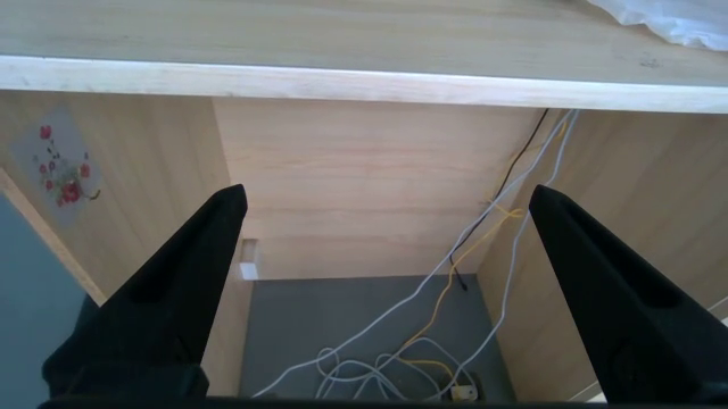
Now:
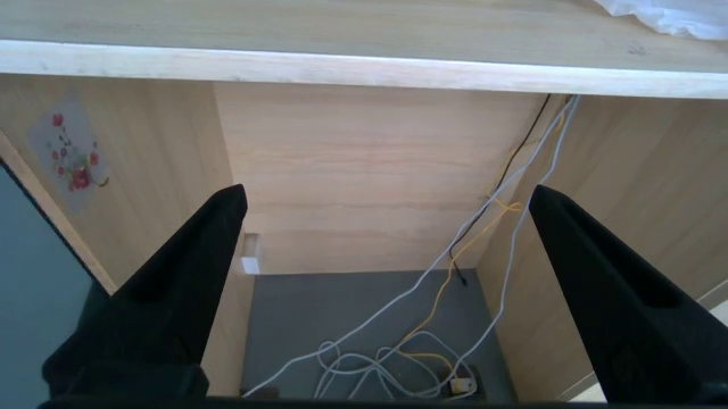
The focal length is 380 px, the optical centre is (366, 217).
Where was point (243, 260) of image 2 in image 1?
[242, 266]
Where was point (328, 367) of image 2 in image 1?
[327, 374]
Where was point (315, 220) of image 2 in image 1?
[314, 226]
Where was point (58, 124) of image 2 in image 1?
[46, 136]
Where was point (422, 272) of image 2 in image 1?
[423, 277]
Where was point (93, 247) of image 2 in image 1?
[84, 262]
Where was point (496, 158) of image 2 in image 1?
[497, 164]
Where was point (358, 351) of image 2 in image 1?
[358, 358]
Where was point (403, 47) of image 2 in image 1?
[405, 60]
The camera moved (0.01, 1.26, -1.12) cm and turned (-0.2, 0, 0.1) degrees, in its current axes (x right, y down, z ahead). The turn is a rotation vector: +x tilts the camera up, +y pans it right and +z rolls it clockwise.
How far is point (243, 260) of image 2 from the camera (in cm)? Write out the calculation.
Match in image 1: (242, 266)
Lens distortion: small
Without the rotation = (242, 266) rotated by (0.2, 0, -0.1) degrees = (242, 265)
Parallax in y = 265 - 260 = 5 px, too small to triangulate
Depth by eye: about 99.6 cm
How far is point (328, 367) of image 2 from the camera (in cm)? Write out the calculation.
Match in image 1: (327, 374)
Lens distortion: small
Without the rotation = (327, 374) rotated by (0.2, 0, -0.1) degrees = (327, 373)
Parallax in y = 373 - 367 = 6 px, too small to triangulate
Depth by eye: about 106.3 cm
